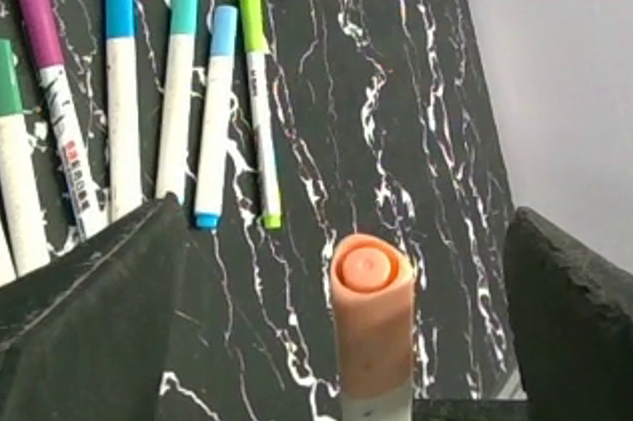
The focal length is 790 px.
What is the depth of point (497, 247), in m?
0.733
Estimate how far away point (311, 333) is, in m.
0.466
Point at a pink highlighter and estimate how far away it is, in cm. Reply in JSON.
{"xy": [373, 281], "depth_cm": 11.1}
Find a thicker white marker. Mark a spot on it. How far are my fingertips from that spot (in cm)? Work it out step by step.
Where the fingertips would meet: at (339, 221), depth: about 14.9 cm
Thicker white marker: at (217, 111), depth: about 41.2 cm
Ahead = object depth - fingertip depth = 41.2 - 14.9 = 26.3 cm
Right of the fingertips: about -6.7 cm
Down from the fingertips: about -2.4 cm
Total distance = sqrt(ahead^2 + right^2 + down^2) = sqrt(26.3^2 + (-6.7)^2 + (-2.4)^2) = 27.2 cm
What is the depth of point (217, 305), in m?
0.400
